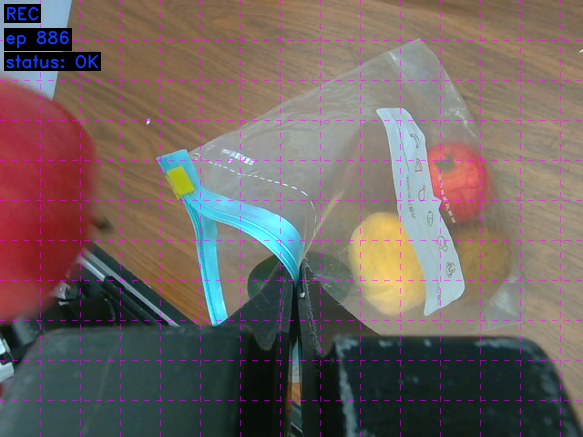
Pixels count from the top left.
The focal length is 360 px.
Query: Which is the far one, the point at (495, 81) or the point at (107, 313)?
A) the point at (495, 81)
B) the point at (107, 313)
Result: B) the point at (107, 313)
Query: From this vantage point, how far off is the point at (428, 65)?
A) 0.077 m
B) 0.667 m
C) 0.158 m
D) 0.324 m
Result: D) 0.324 m
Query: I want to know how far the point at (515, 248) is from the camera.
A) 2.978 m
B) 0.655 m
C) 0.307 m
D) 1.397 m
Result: C) 0.307 m
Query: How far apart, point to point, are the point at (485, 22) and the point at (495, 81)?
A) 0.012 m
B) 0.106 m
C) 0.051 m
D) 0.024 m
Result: C) 0.051 m
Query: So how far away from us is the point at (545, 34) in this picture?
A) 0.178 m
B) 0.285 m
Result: B) 0.285 m
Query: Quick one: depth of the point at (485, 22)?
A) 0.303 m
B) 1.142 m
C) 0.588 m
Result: A) 0.303 m
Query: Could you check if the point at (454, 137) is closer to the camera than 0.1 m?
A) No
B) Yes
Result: A) No
